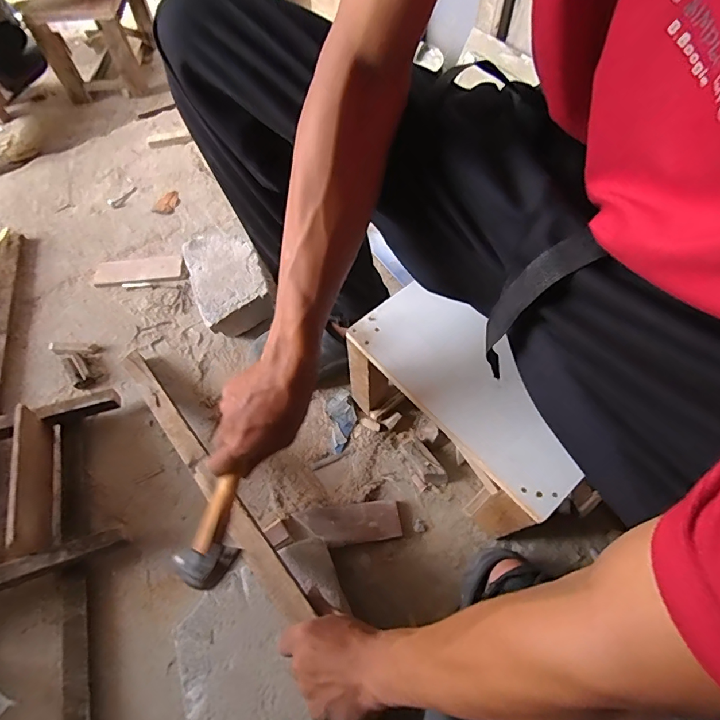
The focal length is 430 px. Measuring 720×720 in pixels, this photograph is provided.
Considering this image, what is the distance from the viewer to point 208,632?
49.9cm

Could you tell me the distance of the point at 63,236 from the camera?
92.3cm

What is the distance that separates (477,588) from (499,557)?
0.05m

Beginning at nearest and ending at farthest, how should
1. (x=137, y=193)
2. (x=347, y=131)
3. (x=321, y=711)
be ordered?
(x=347, y=131) < (x=321, y=711) < (x=137, y=193)

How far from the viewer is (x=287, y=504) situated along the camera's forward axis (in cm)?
63.3

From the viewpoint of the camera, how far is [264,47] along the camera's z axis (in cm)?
39.2

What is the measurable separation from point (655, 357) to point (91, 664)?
0.70m

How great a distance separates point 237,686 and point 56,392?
0.56m

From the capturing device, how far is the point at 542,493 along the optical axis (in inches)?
16.44

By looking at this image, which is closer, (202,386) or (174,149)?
(202,386)

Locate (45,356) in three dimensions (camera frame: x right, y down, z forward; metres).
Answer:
(-0.565, -0.006, 0.771)

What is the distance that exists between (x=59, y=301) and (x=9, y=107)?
0.83m

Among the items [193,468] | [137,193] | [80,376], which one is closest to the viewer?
[193,468]

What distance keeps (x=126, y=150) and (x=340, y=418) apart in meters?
0.92

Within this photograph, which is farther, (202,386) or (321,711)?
(202,386)

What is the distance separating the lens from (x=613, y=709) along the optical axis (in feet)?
0.62

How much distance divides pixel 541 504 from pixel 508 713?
210 mm

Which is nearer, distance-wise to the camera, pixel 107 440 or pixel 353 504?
pixel 353 504

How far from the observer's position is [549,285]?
29.4cm

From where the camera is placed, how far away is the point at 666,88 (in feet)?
0.70

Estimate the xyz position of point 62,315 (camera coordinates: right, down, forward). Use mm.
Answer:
(-570, -85, 822)

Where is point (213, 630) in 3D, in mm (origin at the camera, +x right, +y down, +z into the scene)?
(-170, 315, 499)

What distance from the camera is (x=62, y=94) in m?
1.30
